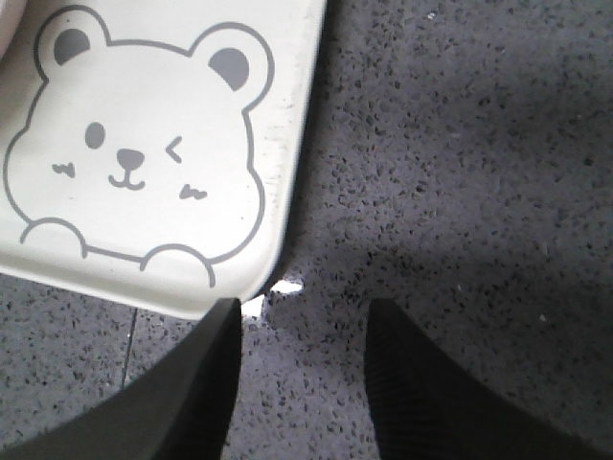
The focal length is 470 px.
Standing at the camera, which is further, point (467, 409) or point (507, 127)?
point (507, 127)

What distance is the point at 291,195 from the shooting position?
17.5cm

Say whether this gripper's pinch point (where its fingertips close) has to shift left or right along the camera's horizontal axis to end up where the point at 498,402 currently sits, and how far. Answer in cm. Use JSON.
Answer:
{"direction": "right", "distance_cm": 3.0}

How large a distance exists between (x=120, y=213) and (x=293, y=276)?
0.076m

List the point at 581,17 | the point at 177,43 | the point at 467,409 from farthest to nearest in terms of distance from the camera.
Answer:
1. the point at 177,43
2. the point at 581,17
3. the point at 467,409

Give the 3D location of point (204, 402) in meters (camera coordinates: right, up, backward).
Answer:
(-0.017, -0.032, -0.081)

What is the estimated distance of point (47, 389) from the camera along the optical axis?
0.662 feet

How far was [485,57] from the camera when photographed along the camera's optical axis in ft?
0.552

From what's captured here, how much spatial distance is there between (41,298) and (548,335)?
0.199 meters

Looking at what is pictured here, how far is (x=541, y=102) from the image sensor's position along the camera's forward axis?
16.4cm

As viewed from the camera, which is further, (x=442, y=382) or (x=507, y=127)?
(x=507, y=127)

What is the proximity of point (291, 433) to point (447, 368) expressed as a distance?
11.5 centimetres

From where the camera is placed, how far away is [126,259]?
0.192m

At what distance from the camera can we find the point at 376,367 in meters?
0.108

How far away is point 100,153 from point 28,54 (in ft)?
0.183

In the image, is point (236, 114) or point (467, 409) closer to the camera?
point (467, 409)

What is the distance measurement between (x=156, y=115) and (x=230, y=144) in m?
0.034

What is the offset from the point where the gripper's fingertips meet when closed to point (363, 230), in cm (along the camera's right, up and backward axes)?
(2.1, 2.4, -5.7)

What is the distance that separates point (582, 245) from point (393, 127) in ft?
0.249

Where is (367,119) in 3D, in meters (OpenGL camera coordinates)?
(0.022, 0.036, -0.177)

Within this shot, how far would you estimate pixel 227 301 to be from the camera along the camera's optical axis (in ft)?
0.371

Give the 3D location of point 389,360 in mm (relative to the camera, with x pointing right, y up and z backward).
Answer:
(17, -29, -96)

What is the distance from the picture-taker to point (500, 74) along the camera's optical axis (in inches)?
6.58

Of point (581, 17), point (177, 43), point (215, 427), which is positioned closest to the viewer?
point (215, 427)

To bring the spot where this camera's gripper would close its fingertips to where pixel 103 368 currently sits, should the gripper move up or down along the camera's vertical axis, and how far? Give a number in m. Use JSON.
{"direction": "down", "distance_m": 0.033}

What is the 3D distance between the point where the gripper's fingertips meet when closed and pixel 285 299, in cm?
6.2

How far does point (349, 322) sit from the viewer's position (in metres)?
0.177
